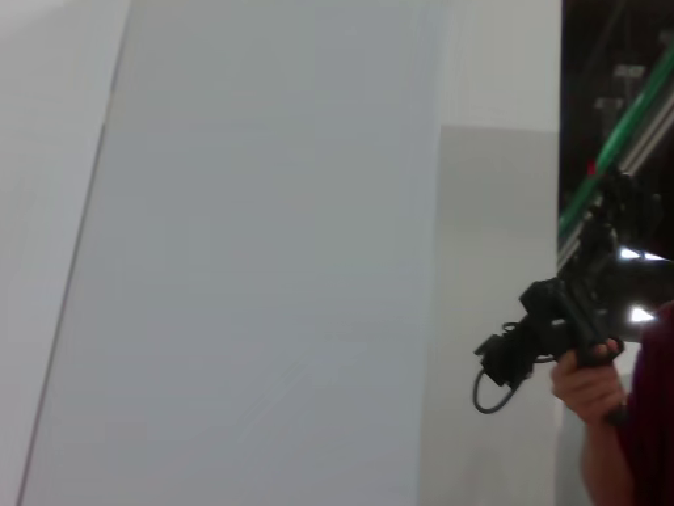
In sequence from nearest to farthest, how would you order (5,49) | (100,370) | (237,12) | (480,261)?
(5,49)
(100,370)
(237,12)
(480,261)

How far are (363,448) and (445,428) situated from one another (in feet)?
3.743

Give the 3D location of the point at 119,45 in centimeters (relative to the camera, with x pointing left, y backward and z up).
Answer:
(26.1, -95.3, 25.0)

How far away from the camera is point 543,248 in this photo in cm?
208.3

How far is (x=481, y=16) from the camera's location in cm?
236.3

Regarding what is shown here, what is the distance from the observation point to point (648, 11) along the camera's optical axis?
5.498 metres

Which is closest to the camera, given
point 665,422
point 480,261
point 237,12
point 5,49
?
point 5,49

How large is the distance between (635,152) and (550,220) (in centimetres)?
400.6

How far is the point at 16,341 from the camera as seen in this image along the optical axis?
752 millimetres

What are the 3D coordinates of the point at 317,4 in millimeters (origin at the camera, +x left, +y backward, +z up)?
(24, -1006, 314)

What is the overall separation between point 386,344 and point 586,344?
1.172 ft

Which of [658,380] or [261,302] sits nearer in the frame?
[261,302]

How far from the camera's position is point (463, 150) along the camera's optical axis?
2174 millimetres

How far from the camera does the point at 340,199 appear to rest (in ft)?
2.986

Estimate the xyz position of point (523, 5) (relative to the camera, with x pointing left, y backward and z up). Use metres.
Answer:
(-0.549, -2.384, 0.730)

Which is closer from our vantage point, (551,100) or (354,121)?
(354,121)

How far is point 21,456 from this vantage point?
78.5 cm

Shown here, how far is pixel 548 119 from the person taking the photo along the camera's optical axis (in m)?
2.237

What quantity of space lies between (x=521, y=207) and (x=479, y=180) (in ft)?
0.428

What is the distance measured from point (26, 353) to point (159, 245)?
0.181 metres

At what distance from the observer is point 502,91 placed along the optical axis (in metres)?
2.267

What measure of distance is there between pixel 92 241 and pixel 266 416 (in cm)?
27.1

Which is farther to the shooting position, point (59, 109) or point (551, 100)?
point (551, 100)
